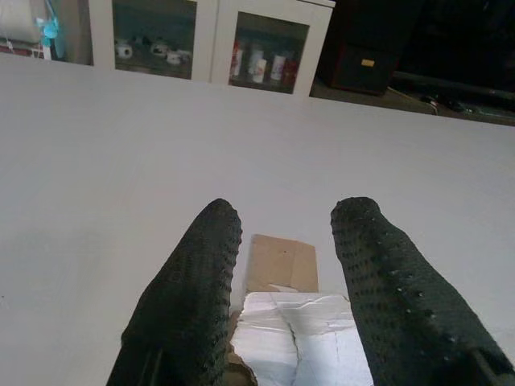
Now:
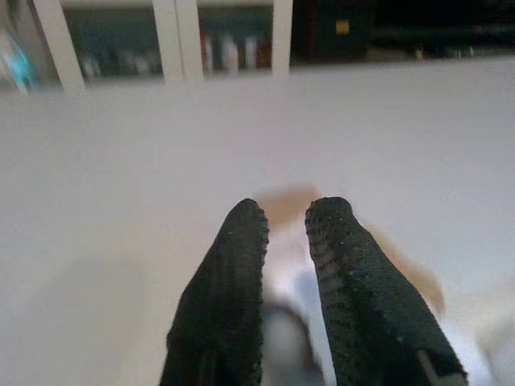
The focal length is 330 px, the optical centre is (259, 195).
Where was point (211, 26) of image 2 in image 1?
[246, 35]
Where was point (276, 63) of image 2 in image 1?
[299, 83]
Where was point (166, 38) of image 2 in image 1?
[202, 37]
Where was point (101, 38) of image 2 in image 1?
[140, 23]
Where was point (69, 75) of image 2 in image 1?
[101, 51]
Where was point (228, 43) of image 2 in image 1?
[258, 55]
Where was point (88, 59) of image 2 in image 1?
[122, 41]
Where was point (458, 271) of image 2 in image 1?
hidden
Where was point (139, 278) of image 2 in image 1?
[160, 251]
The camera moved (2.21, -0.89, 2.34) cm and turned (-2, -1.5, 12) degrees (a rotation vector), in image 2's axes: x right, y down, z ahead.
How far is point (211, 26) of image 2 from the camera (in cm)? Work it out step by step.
Same point in image 1: (246, 35)
Lens distortion: small
Without the rotation = (246, 35) rotated by (2, 1.5, -12) degrees = (220, 26)
Shift in x = 220 - 211 = 9 px, too small to triangulate
Depth by eye ≈ 93.7 cm
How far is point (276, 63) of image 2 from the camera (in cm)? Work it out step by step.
Same point in image 1: (299, 83)
Lens distortion: small
Without the rotation = (299, 83) rotated by (2, 1.5, -12) degrees = (283, 63)
Shift in x = 283 - 276 = 7 px, too small to triangulate
Depth by eye ≈ 102.7 cm
